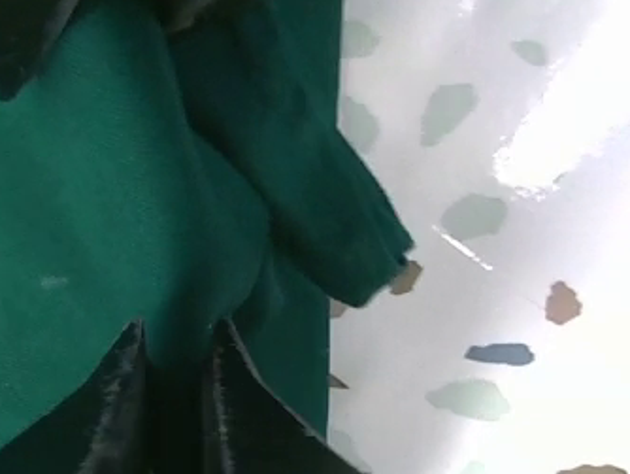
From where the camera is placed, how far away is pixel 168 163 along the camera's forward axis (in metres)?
0.129

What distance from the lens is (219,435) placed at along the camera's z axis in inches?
3.49

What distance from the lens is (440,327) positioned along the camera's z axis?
19.6cm

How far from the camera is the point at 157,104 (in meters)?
0.125

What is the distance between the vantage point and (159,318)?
13.4cm

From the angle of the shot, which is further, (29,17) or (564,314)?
(564,314)

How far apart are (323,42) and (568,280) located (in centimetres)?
8.3

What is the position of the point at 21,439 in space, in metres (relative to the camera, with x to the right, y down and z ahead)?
(-0.035, 0.024, 0.084)

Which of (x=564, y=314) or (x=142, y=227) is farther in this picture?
(x=564, y=314)

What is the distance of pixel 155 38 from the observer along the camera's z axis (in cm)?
11.9

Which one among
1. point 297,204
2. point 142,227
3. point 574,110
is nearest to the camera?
point 142,227

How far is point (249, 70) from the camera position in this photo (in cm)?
14.7

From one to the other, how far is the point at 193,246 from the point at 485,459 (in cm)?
11.4

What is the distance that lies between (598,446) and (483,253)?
0.060m

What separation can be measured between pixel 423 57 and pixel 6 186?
0.104 meters

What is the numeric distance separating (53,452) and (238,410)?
2.5cm

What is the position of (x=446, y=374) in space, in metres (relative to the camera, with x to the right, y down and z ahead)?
(0.034, 0.036, 0.200)

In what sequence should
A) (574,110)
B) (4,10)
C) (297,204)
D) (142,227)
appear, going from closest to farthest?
(4,10) → (142,227) → (297,204) → (574,110)

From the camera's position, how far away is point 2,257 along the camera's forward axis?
176 millimetres

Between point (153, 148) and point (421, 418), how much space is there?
0.115 metres

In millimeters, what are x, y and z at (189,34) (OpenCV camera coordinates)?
(-24, -38, 137)

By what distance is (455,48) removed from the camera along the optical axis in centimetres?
17.6

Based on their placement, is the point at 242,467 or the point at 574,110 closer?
the point at 242,467
